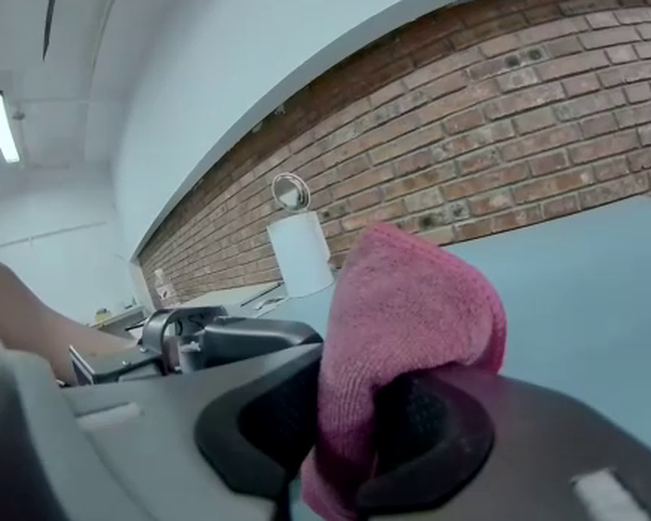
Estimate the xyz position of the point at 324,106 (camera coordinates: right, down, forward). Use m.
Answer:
(-0.015, -0.531, 0.672)

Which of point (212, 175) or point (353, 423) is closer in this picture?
point (353, 423)

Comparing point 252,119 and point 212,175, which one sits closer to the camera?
point 252,119

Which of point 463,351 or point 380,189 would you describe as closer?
point 463,351

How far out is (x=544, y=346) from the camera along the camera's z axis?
140 mm

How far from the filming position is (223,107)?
2.550 feet

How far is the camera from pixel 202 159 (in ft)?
3.13

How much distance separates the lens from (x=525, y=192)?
42.2 cm

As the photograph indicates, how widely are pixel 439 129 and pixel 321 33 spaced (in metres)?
0.45

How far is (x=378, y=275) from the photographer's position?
98 mm

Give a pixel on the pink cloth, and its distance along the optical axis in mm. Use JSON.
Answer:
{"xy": [411, 307], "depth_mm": 88}

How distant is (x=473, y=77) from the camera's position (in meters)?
0.40

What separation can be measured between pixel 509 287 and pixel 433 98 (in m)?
0.54

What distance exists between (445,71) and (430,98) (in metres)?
0.09

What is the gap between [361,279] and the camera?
0.10m

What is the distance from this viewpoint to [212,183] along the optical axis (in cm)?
117.1

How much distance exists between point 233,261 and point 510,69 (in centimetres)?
142.1

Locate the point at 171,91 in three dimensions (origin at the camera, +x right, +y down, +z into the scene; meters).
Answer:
(-0.992, -1.007, 1.033)
